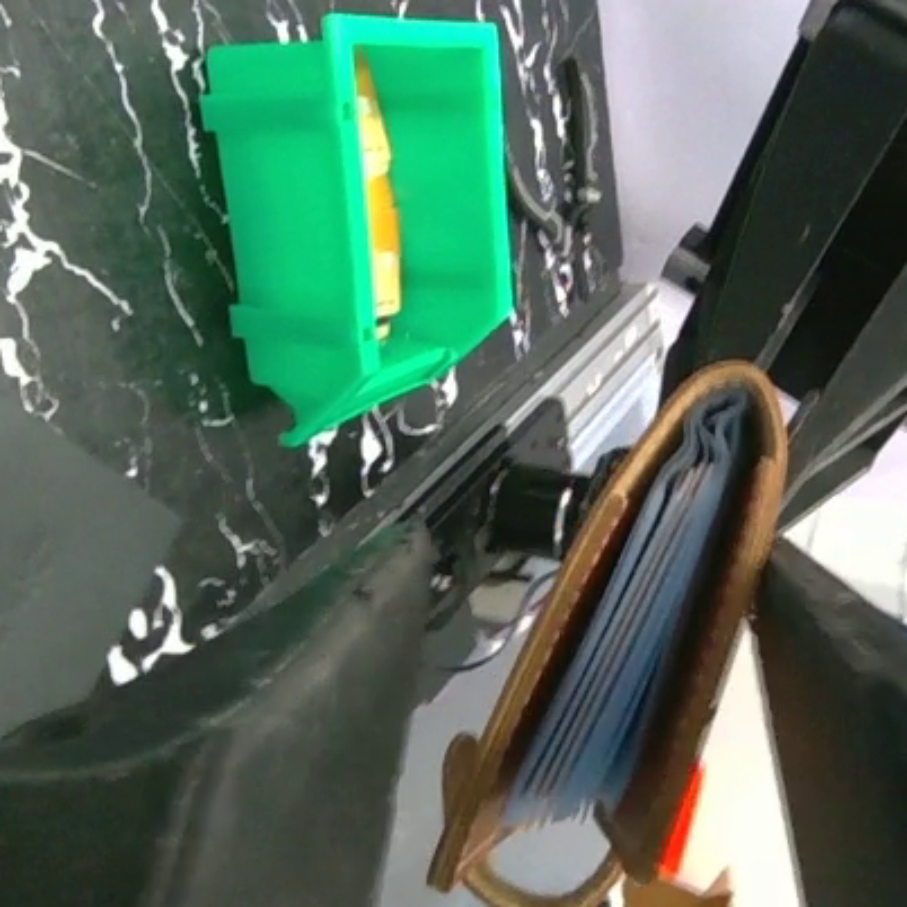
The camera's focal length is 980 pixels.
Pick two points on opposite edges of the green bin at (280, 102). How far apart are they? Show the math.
Physical span ≈ 13.2 cm
Edge pixels: (234, 241), (506, 202)
Span in pixels = √((506 - 234)² + (241 - 202)²) = 275 px
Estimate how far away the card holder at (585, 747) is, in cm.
12.9
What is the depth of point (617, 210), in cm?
80.1
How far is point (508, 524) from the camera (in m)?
0.644
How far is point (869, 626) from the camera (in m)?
0.103
